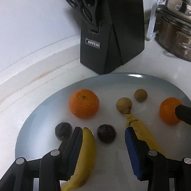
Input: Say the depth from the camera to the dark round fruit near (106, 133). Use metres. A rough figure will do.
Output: 0.16
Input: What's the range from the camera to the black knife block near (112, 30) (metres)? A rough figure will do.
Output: 0.19
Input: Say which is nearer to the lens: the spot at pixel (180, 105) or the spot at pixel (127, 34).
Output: spot at pixel (180, 105)
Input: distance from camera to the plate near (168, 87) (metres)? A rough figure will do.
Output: 0.21
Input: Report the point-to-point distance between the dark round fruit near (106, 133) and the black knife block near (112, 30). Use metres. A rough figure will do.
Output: 0.17
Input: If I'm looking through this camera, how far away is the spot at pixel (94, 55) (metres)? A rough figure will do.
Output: 0.24
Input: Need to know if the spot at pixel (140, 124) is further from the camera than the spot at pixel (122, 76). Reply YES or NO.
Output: NO
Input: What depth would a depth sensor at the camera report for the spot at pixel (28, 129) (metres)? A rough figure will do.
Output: 0.17
